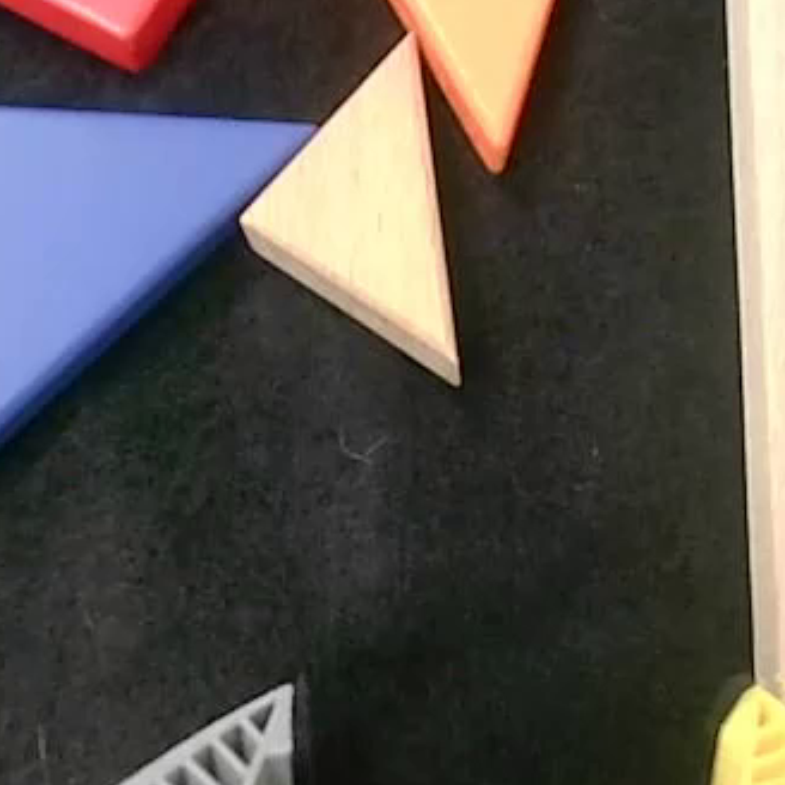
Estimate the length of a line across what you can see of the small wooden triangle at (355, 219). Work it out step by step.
Physical span ≈ 2.5 cm
Opposite edges: (244, 234), (438, 209)
Span in the image = √((438 − 244)² + (234 − 209)²) = 196 px
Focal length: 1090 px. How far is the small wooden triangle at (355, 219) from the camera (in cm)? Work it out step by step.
Depth = focal length × physical span ÷ span in the image = 1090 × 2.5 ÷ 196 = 13.9 cm
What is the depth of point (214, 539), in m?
0.14
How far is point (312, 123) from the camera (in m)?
0.14
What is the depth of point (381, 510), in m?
0.14
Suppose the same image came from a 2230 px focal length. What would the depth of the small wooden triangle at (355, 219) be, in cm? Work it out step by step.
Depth = focal length × physical span ÷ span in the image = 2230 × 2.5 ÷ 196 = 28.4 cm
